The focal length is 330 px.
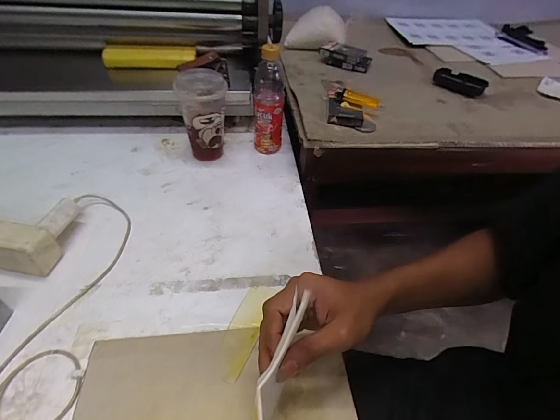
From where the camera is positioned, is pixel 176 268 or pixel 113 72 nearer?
pixel 176 268

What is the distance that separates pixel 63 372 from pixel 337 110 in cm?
53.1

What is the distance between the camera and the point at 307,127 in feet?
1.831

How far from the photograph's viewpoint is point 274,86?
2.013ft

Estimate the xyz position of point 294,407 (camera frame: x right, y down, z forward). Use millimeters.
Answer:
(15, 202, 335)

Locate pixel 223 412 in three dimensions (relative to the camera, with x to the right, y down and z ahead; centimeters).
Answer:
(-5.7, 20.4, 32.9)

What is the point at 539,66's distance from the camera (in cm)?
82.7

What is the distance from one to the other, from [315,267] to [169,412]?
0.244 metres

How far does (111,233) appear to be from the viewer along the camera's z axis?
0.492 metres

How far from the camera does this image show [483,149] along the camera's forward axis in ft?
1.905

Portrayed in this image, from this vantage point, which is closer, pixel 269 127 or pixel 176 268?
pixel 176 268

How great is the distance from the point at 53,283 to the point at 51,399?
15.2cm

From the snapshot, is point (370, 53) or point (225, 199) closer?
point (225, 199)

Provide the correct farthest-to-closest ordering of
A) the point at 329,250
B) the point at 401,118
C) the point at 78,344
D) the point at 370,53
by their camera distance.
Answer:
the point at 329,250
the point at 370,53
the point at 401,118
the point at 78,344

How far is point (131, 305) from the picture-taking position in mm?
410

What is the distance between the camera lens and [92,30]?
694 millimetres

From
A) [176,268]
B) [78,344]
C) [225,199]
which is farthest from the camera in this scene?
[225,199]

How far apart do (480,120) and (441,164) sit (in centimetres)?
12.2

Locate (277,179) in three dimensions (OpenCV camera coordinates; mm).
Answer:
(-5, -57, 605)

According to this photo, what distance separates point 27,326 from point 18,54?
26.77 inches

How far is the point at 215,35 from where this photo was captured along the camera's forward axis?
0.705 m

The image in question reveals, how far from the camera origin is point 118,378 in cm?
34.7

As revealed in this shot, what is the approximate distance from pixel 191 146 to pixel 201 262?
274mm
